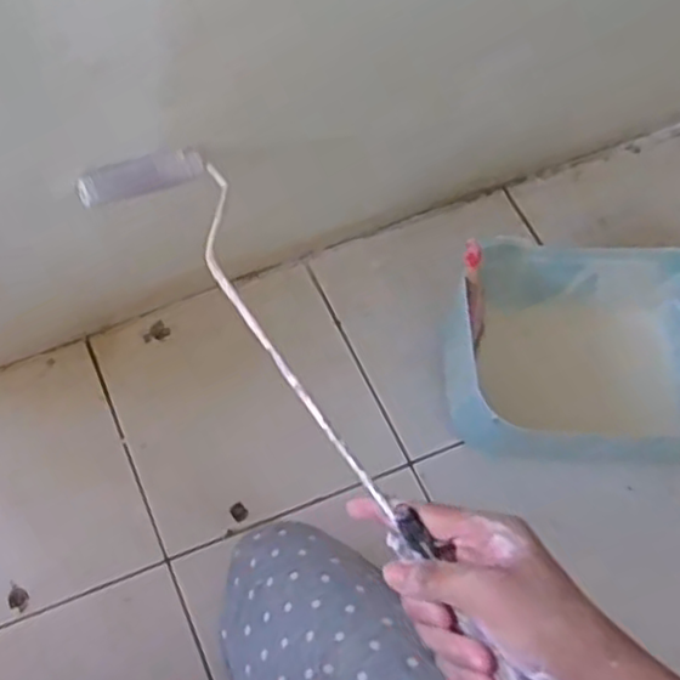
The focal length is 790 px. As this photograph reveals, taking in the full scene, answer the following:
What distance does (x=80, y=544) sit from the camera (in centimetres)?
86.7

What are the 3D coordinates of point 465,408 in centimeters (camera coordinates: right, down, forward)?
(13.9, 8.0, 100.6)

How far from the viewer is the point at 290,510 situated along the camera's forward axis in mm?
908

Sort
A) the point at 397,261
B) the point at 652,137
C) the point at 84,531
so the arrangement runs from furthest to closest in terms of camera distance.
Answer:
the point at 652,137
the point at 397,261
the point at 84,531

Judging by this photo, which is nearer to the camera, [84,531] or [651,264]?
[84,531]

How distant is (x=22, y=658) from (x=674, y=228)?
1006 mm

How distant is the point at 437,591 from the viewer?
420 millimetres

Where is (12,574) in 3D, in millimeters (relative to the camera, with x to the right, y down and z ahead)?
(-362, 261, 832)

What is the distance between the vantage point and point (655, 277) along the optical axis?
105.3cm

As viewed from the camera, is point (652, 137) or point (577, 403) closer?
point (577, 403)

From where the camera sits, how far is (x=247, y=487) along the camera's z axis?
0.921m

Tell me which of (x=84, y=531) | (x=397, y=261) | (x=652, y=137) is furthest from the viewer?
(x=652, y=137)

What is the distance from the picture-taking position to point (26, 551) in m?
0.845

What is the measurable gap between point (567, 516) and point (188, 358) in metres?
0.472

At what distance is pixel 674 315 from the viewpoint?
1.068 m

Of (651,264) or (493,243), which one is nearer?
(493,243)

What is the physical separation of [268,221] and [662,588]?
2.013 ft

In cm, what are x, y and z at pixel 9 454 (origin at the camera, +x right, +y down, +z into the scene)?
(-38.6, 13.5, 87.3)

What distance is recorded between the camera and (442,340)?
1.050m

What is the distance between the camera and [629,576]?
98.8 centimetres

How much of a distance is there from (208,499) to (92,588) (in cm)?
16.1

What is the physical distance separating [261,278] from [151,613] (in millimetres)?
435

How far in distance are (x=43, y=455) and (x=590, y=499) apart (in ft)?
2.101
